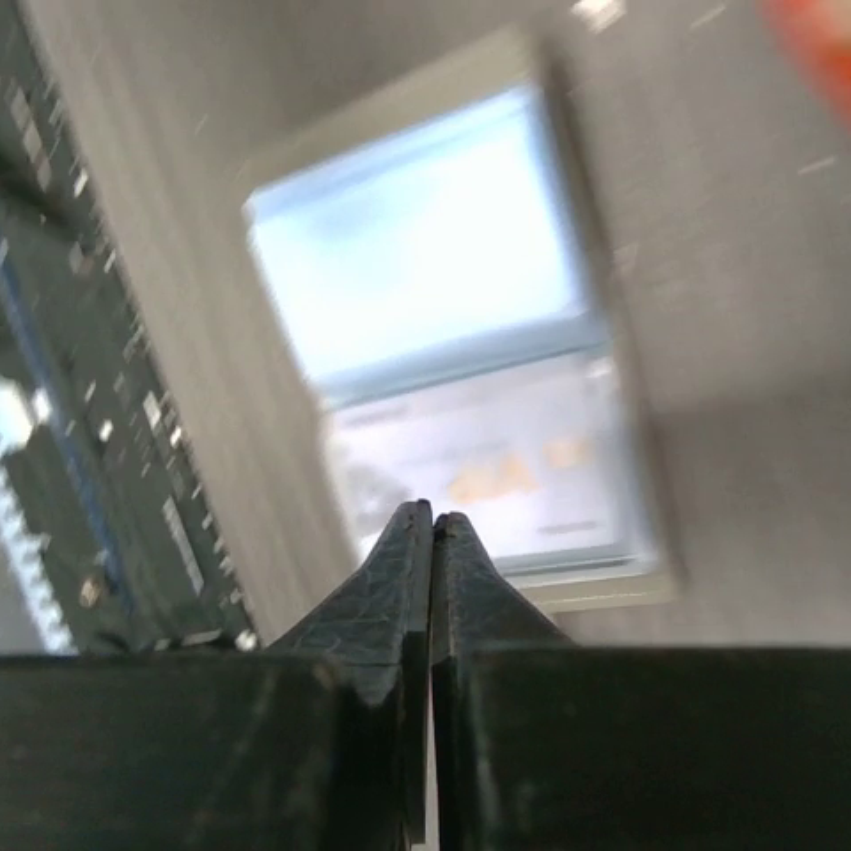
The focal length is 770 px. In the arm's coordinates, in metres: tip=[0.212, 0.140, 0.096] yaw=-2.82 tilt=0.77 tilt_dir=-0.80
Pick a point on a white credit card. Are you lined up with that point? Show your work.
White credit card: pixel (491, 444)
Where the gripper would land if lowered vertically: (540, 452)
Gap right in the picture ≈ -0.015 m
Gap up in the picture ≈ 0.001 m
Picture right, in the arm's axes = (cos(yaw), sin(yaw)) = (cos(-2.82), sin(-2.82)) = (-0.949, -0.316)
Picture up, in the arm's axes = (-sin(yaw), cos(yaw)) = (0.316, -0.949)
Move = gap right × picture right + gap up × picture up = -0.015 × (-0.949, -0.316) + 0.001 × (0.316, -0.949) = (0.015, 0.004) m
Target = tip + move = (0.212, 0.140) + (0.015, 0.004) = (0.227, 0.144) m
Distance to move = √(0.015² + 0.004²) = 0.016 m
Lined up (within 0.02 m)? 0.016 < 0.02, so yes
